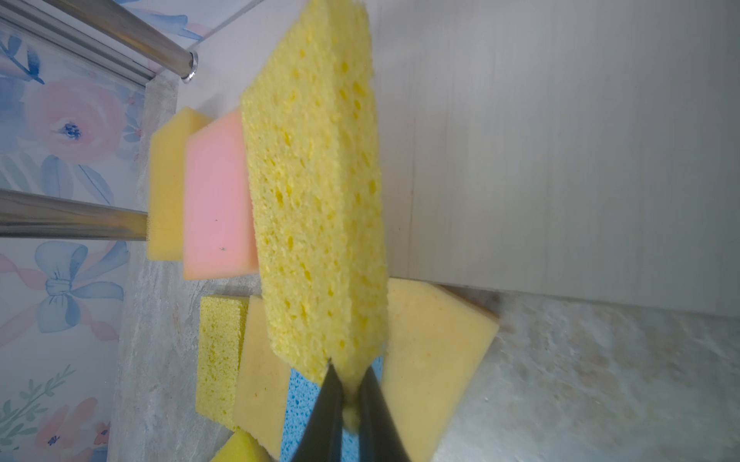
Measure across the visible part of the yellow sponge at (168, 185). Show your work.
True span: about 12.3 cm
Edges: (153, 260), (185, 107)
Span in pixels = sqrt((185 - 153)^2 + (260 - 107)^2) = 156 px
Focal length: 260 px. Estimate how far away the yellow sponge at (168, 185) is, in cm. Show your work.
Depth = focal length * true span / span in pixels = 260 * 12.3 / 156 = 20.5 cm
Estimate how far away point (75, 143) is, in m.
0.46
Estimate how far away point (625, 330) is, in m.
0.13
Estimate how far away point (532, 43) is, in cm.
10.9
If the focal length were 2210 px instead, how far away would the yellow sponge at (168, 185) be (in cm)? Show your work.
Depth = focal length * true span / span in pixels = 2210 * 12.3 / 156 = 174.2 cm
